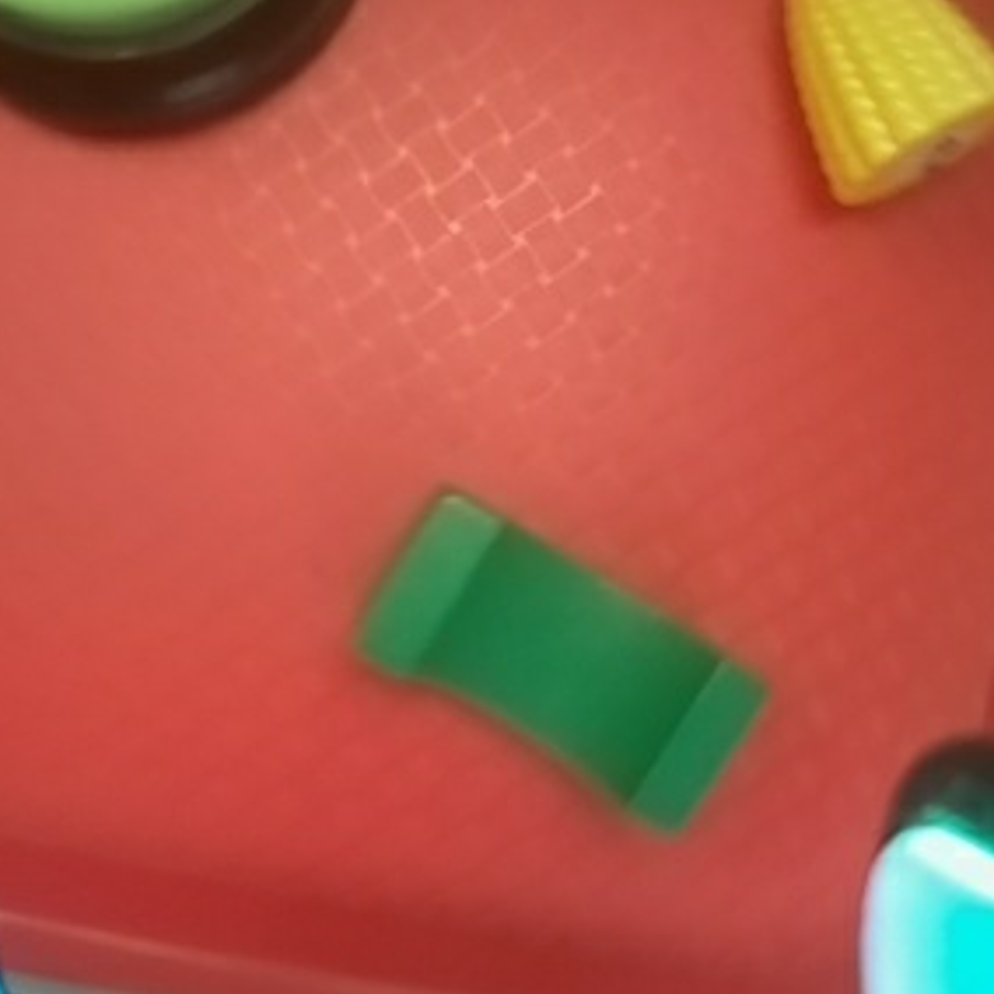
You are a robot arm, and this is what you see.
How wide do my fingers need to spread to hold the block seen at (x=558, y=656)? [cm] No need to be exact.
3
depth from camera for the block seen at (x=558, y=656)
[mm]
197
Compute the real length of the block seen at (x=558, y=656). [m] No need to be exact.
0.06
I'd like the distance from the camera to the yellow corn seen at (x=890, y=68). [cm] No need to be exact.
18
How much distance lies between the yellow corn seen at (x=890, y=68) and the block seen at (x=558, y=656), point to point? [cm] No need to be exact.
11
